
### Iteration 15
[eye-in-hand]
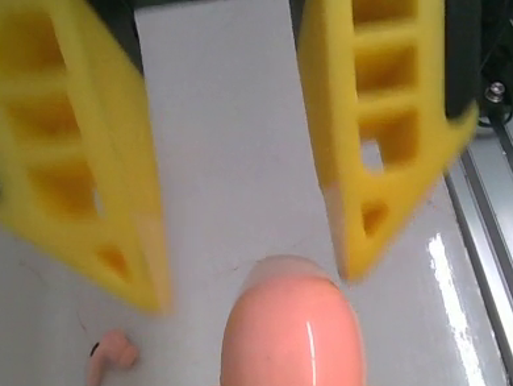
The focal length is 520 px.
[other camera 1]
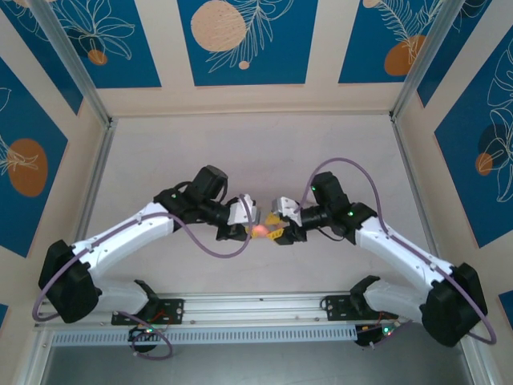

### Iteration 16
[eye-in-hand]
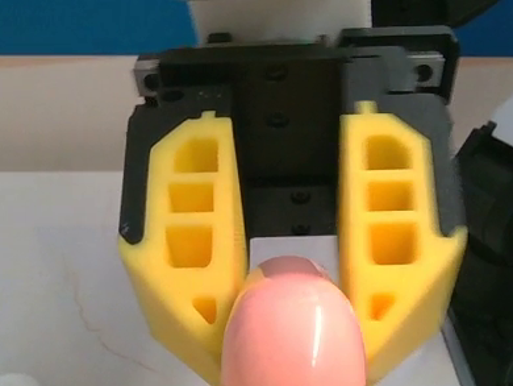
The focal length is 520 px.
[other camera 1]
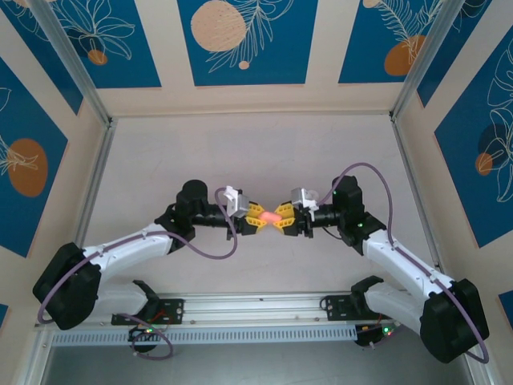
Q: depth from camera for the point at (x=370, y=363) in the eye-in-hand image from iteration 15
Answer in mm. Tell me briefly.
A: The camera is 269 millimetres from the point at (x=370, y=363) in the eye-in-hand image from iteration 15.
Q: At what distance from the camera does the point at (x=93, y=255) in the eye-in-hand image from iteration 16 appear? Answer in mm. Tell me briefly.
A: Roughly 508 millimetres.
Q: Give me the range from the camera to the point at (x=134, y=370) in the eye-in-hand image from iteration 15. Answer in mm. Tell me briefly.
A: Its depth is about 278 millimetres.
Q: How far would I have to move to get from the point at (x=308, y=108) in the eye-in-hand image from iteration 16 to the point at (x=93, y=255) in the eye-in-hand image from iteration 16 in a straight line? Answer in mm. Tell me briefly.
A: That's roughly 406 millimetres.
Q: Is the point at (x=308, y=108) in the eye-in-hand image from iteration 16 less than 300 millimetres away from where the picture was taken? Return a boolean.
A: true
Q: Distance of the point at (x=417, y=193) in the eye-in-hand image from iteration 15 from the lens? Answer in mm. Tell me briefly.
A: Depth: 92 millimetres.
